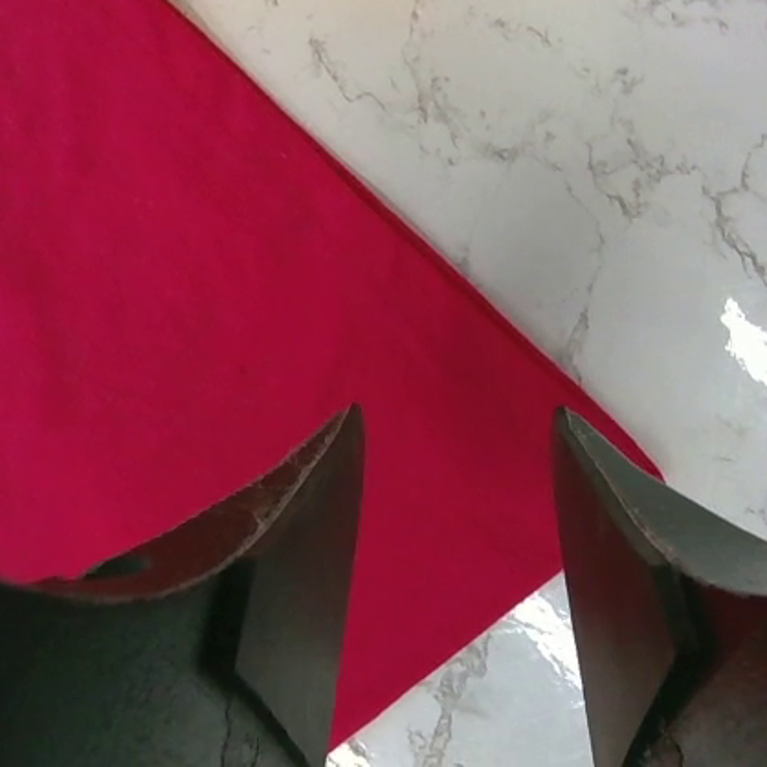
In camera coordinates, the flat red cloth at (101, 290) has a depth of 212 mm.
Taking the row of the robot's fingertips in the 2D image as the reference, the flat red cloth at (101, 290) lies above it.
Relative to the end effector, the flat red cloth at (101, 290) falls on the left.
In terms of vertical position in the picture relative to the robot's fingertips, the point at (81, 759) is further down.
